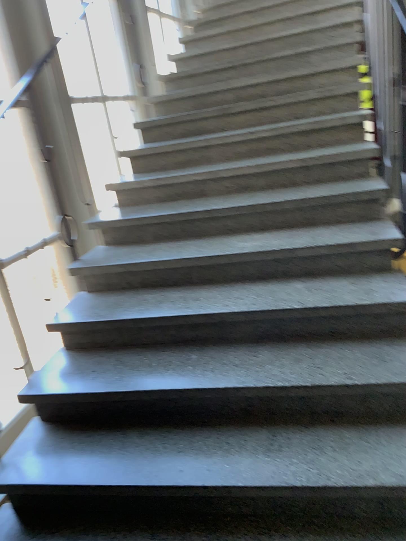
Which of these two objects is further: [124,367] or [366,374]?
[124,367]

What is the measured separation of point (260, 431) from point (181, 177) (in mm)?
1620

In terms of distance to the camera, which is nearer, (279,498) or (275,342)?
(279,498)

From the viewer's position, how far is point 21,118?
2848 millimetres

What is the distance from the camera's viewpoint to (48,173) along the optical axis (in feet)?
9.64

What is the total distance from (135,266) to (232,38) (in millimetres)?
2653

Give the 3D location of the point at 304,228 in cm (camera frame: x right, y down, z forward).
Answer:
(51, -18, 226)

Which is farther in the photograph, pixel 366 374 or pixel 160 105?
pixel 160 105

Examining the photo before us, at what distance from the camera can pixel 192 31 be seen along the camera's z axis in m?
4.12

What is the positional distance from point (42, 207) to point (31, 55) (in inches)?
36.9

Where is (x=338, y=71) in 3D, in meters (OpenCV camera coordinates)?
(0.93, -1.31, 3.07)

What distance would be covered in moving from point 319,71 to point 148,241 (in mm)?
1745

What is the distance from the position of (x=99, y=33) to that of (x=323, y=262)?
9.95ft

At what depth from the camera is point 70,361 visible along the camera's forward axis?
2.01 meters

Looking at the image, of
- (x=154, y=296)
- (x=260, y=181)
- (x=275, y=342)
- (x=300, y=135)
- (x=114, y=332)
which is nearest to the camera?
(x=275, y=342)

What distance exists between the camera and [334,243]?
2025mm

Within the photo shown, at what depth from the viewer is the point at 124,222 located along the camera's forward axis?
8.43 feet

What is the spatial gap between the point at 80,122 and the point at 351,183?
1.63 metres

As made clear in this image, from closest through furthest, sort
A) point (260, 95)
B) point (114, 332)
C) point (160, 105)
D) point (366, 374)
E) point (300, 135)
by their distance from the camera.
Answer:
point (366, 374) < point (114, 332) < point (300, 135) < point (260, 95) < point (160, 105)

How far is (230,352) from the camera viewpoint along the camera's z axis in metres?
1.88

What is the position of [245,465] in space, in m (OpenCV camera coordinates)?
(0.14, 0.66, 1.50)

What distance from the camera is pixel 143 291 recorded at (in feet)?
7.41

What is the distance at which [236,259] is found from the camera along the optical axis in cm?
215
